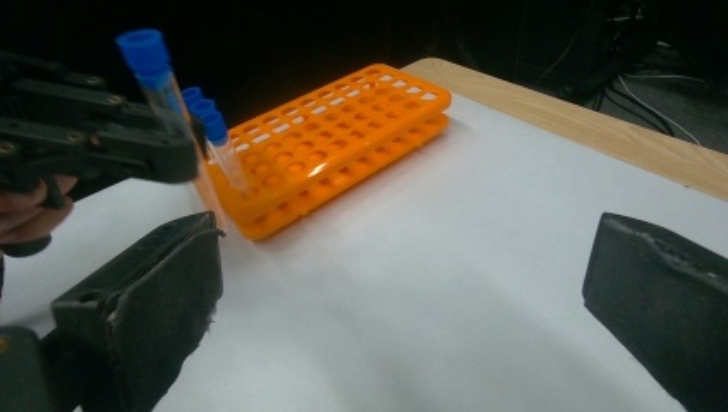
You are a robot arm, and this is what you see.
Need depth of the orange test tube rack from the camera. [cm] It's 32.8 cm away.
